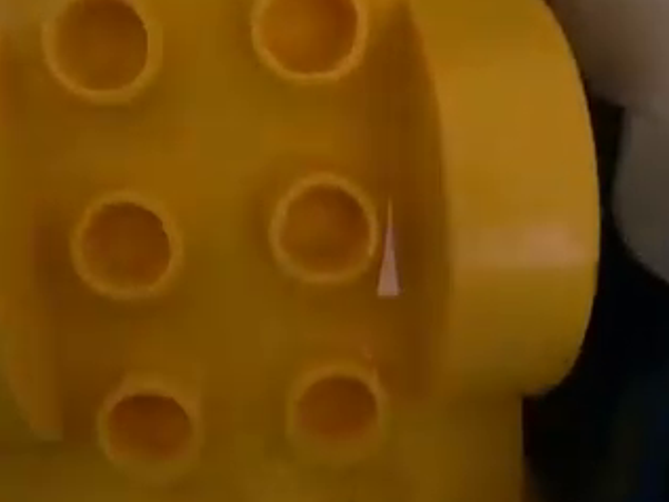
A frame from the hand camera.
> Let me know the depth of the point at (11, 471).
Roughly 74 millimeters.
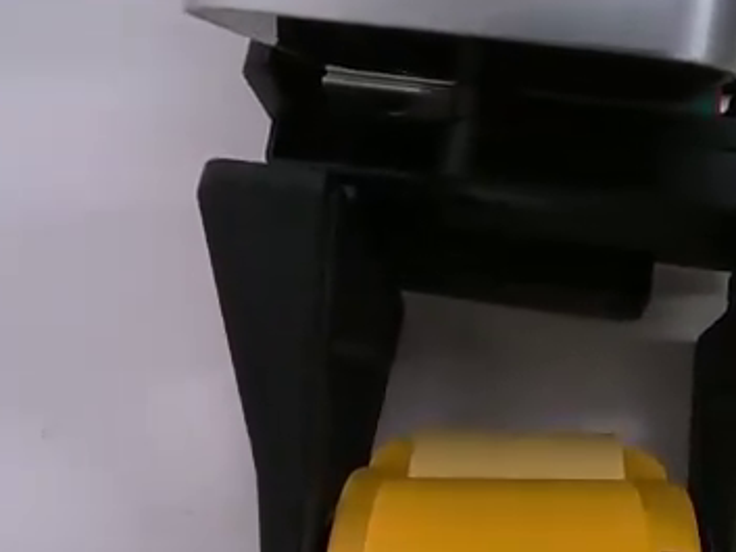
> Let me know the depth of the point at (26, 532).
Roughly 159 millimeters.
